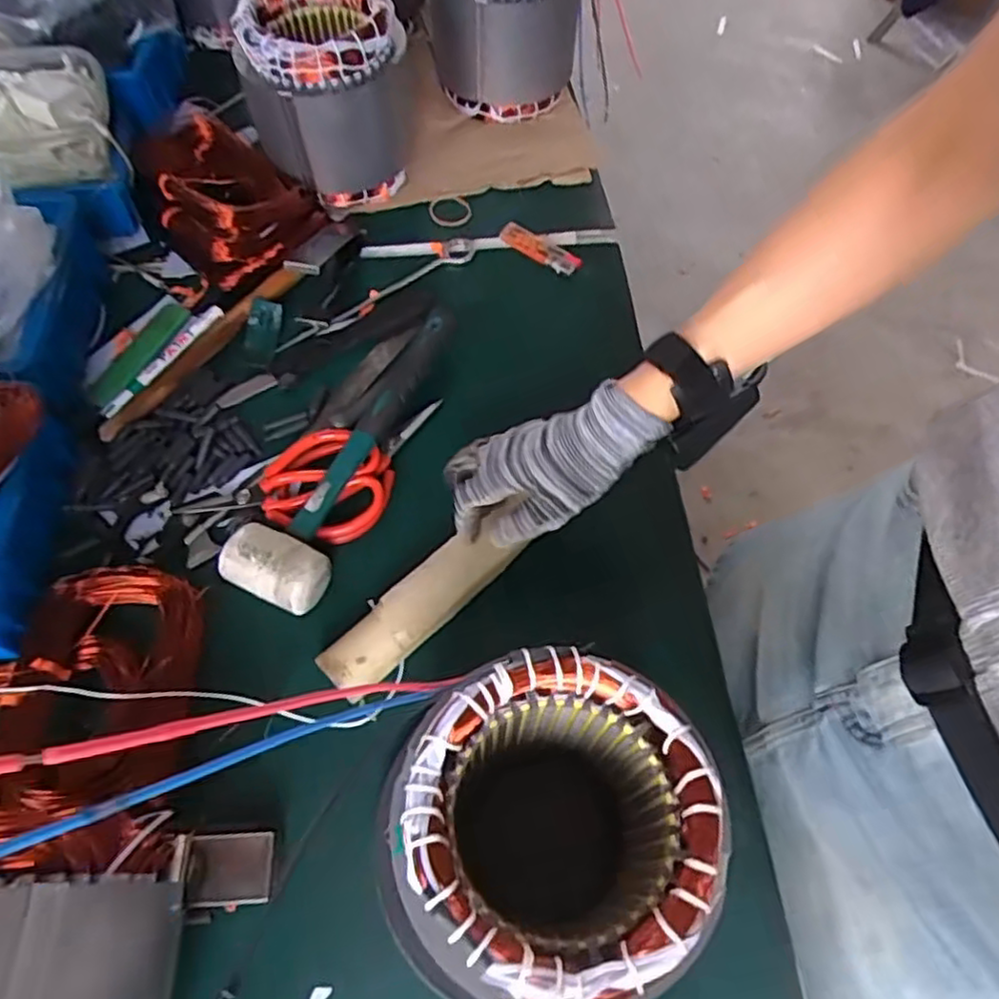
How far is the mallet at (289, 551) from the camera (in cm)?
56.5
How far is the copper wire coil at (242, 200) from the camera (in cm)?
68.3
